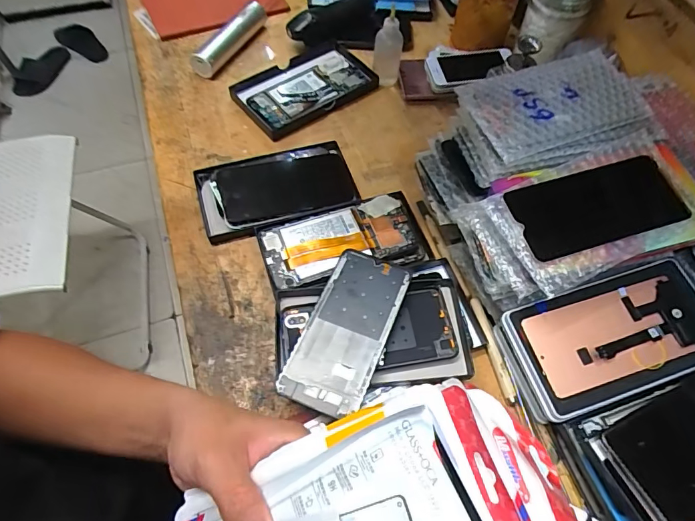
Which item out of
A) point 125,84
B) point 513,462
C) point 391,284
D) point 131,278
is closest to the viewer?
point 513,462

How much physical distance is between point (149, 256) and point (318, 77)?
86.3 cm

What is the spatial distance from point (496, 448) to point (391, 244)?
0.272 meters

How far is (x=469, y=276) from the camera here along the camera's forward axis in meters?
0.436

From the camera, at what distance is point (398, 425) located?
0.787 feet

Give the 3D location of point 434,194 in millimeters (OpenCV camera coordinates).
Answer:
(90, -68, 452)

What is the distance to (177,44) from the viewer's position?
0.614m

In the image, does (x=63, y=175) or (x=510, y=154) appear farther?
(x=63, y=175)

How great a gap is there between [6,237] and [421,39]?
757 mm

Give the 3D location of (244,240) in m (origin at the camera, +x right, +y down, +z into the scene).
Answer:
(-0.111, -0.022, 0.481)

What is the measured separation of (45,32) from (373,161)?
1.452 metres

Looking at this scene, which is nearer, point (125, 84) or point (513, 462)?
point (513, 462)

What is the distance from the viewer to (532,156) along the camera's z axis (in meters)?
0.378

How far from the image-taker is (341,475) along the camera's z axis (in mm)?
245

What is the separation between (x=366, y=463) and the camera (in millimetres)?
240

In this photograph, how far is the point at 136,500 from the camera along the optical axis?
37.0 cm

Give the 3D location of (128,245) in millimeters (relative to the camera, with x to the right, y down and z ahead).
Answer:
(-587, -39, 1210)

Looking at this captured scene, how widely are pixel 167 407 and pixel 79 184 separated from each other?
123.0 centimetres

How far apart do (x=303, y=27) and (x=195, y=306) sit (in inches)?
15.78

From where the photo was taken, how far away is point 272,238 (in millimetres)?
459

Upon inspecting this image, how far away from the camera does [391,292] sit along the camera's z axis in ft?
1.354

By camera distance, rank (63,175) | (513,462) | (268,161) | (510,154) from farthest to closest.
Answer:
(63,175) > (268,161) > (510,154) > (513,462)

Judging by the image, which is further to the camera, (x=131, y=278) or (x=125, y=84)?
(x=125, y=84)
